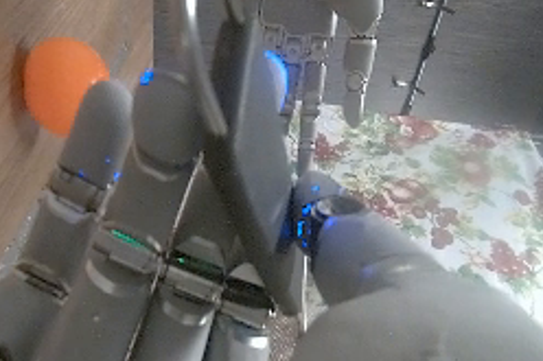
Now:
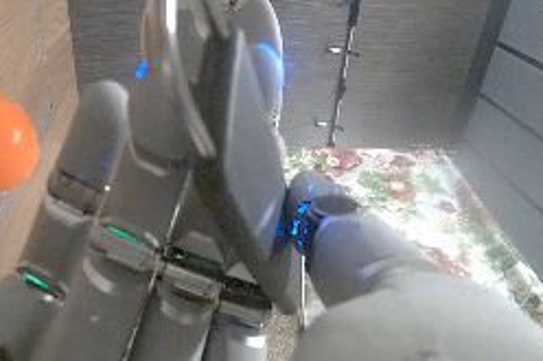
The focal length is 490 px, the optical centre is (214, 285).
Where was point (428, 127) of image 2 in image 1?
[517, 104]
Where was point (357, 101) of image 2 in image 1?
[444, 64]
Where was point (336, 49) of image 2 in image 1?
[429, 3]
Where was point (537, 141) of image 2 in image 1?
out of view
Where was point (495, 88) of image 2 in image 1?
out of view
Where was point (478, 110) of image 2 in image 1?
out of view
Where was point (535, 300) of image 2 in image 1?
out of view
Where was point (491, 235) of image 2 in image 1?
out of view
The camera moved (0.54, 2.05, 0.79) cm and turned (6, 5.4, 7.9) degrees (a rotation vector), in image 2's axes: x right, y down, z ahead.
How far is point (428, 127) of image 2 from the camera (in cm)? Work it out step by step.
Same point in image 1: (517, 104)
Lens distortion: small, but non-square pixels can throw off triangulation
Estimated depth ≈ 217.6 cm
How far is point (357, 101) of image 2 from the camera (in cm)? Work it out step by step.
Same point in image 1: (444, 64)
Lens distortion: small, but non-square pixels can throw off triangulation
Estimated depth ≈ 208.9 cm
